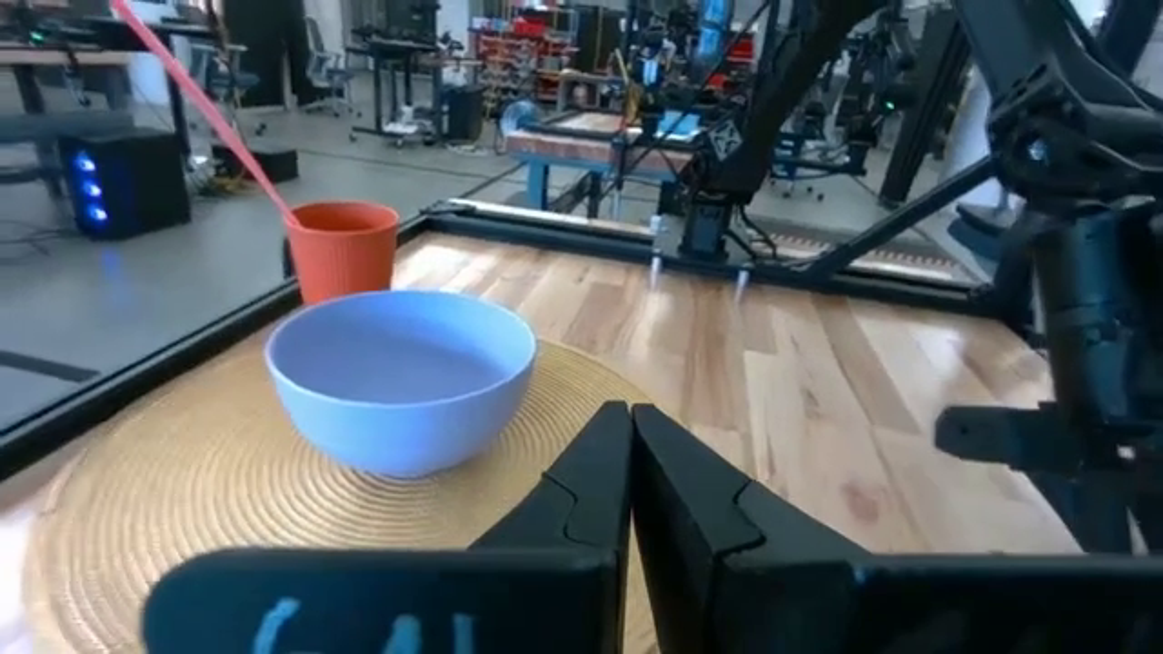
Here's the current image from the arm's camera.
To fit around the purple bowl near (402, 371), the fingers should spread 0.13 m.
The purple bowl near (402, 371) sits 0.40 m from the camera.
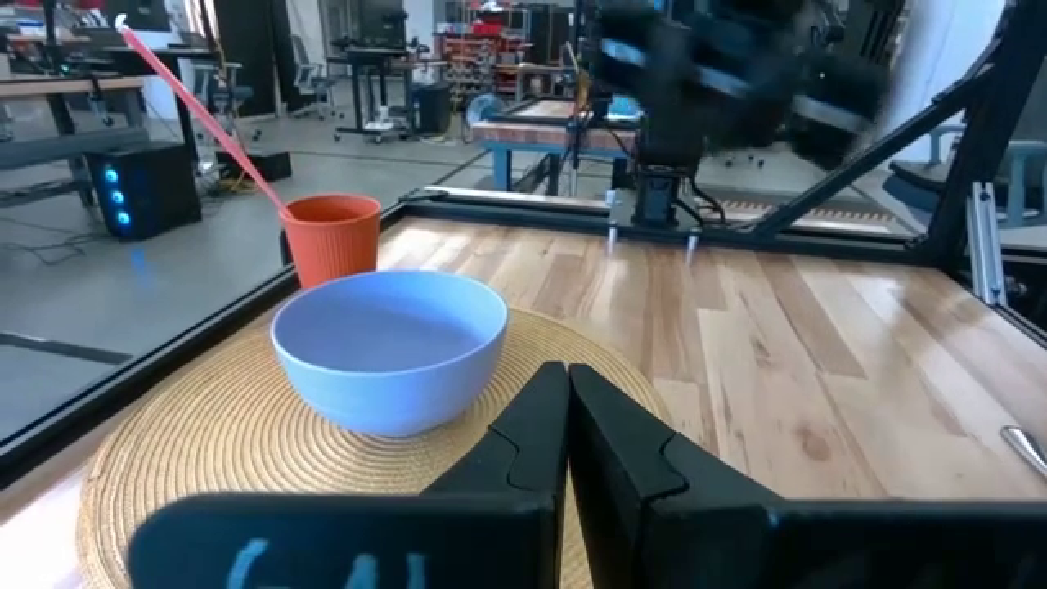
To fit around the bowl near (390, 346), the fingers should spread 0.13 m.
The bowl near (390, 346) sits 0.40 m from the camera.
